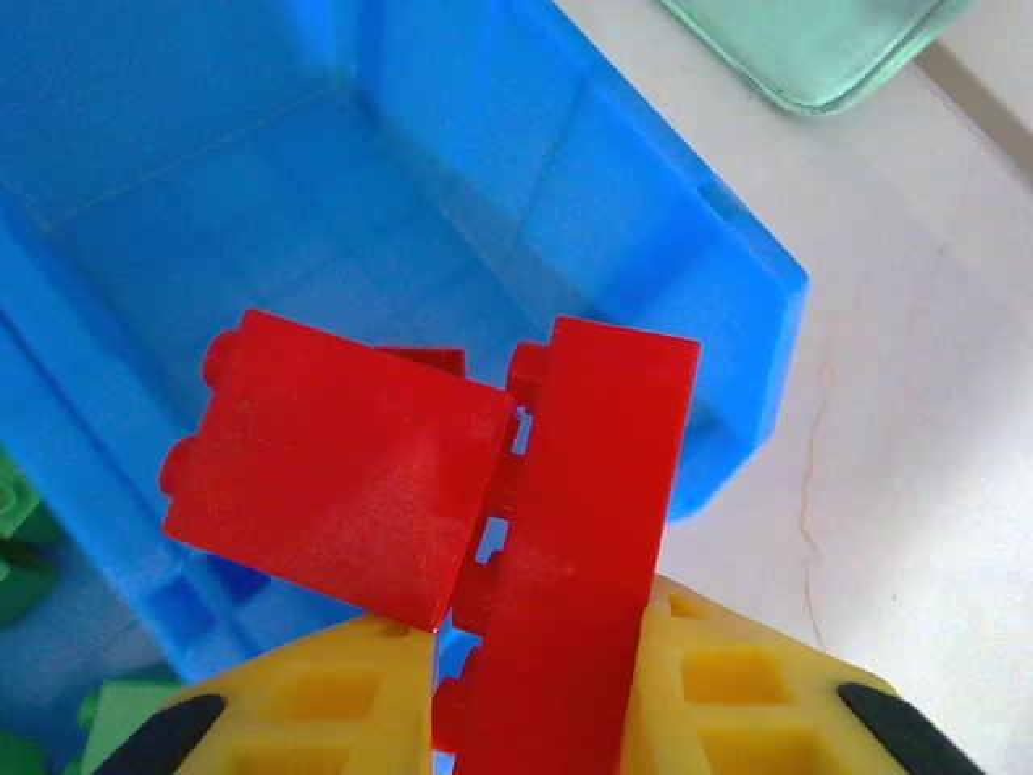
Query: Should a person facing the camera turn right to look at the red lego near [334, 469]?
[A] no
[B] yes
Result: [B] yes
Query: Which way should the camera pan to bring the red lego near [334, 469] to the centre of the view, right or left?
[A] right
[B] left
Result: [B] left
